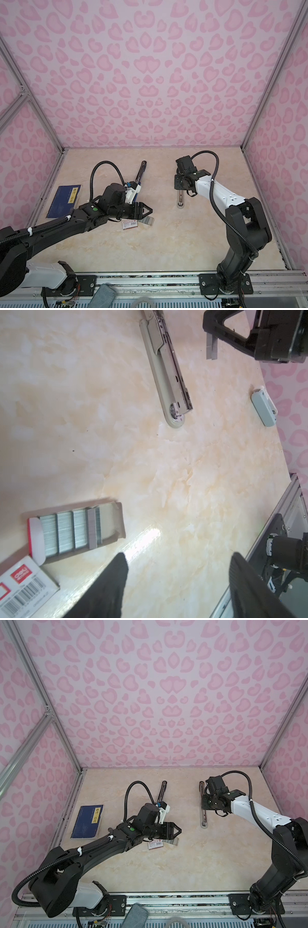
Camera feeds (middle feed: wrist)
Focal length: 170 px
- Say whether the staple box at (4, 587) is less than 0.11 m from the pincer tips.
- No
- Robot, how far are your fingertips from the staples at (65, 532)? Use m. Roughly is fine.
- Approximately 0.13 m.
